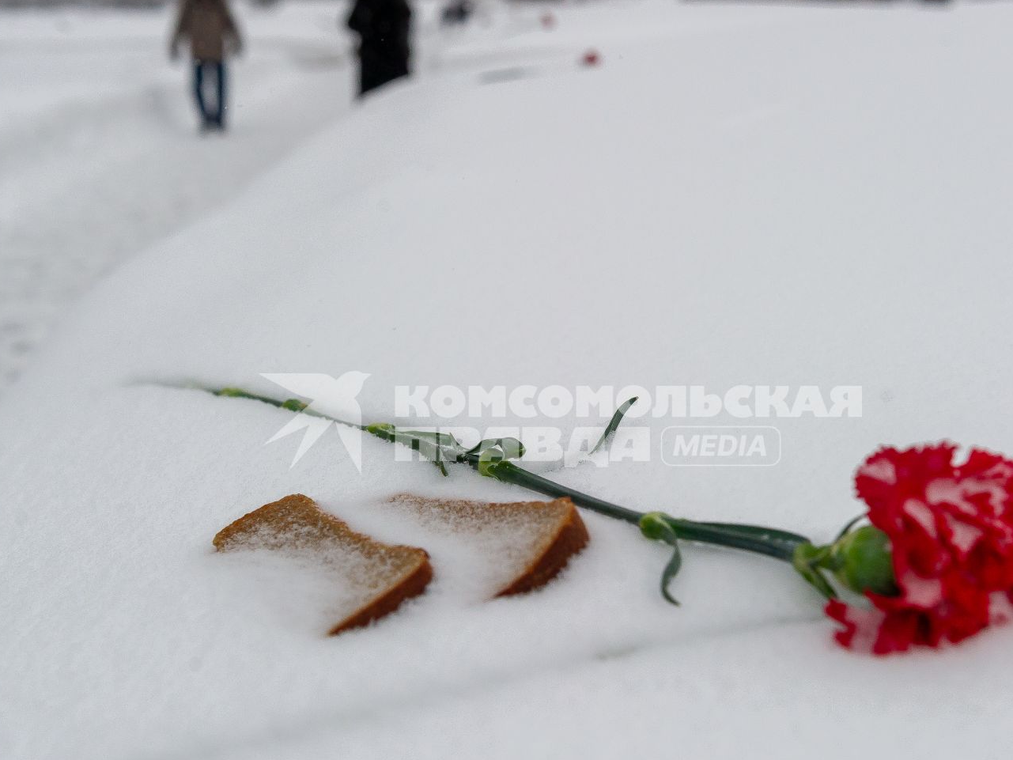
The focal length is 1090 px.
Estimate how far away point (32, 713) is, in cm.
35.3
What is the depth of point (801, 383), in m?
0.505
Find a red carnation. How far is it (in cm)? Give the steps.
Position in the image: (946, 546)
Endpoints: (883, 652), (1000, 456)
Apparent span = √((1000 − 883)² + (652 − 456)²) = 228 px
Physical span ≈ 6.5 cm
Depth = focal length × physical span / apparent span = 1090 × 6.5 / 228 = 31.1 cm
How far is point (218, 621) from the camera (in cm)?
38.5
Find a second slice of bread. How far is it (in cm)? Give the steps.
Position in the image: (510, 534)
Endpoints: (390, 499), (578, 552)
Apparent span = √((578 − 390)² + (552 − 499)²) = 195 px
Physical span ≈ 7.2 cm
Depth = focal length × physical span / apparent span = 1090 × 7.2 / 195 = 40.2 cm
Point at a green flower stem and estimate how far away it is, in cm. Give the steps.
Position in the image: (549, 487)
Endpoints: (203, 387), (791, 555)
Apparent span = √((791 − 203)² + (555 − 387)²) = 612 px
Physical span ≈ 23.6 cm
Depth = focal length × physical span / apparent span = 1090 × 23.6 / 612 = 42.0 cm
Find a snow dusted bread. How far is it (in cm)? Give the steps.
Position in the image: (335, 553)
Endpoints: (241, 517), (421, 593)
Apparent span = √((421 − 241)² + (593 − 517)²) = 195 px
Physical span ≈ 7.2 cm
Depth = focal length × physical span / apparent span = 1090 × 7.2 / 195 = 40.2 cm
